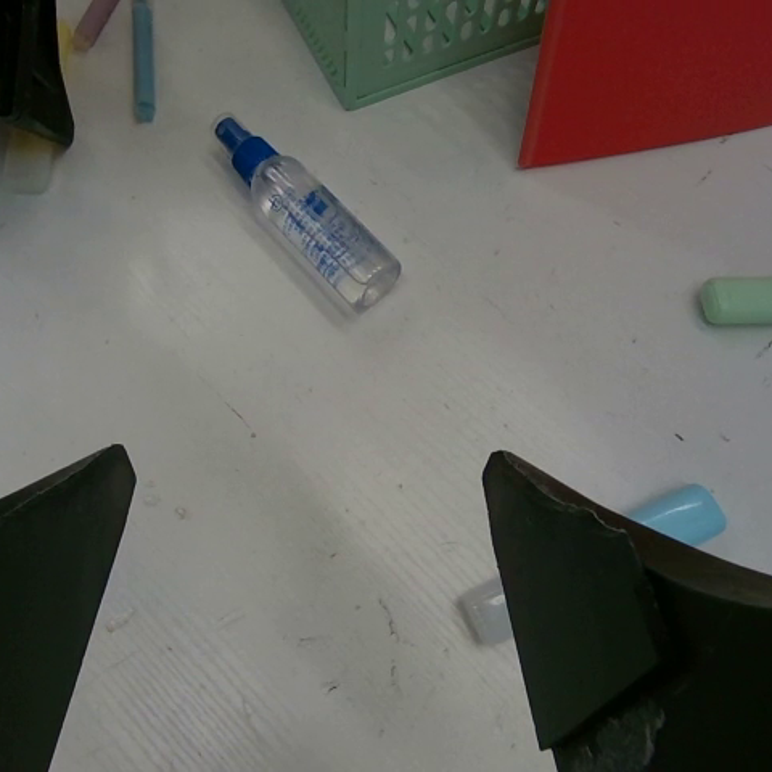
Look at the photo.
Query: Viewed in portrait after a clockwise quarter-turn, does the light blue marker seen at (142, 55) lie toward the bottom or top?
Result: Top.
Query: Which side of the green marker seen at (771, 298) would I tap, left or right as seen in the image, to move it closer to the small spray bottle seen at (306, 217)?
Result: Right.
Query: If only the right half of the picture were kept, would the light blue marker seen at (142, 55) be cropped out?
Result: Yes.
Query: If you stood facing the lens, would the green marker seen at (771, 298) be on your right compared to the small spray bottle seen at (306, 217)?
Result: No.
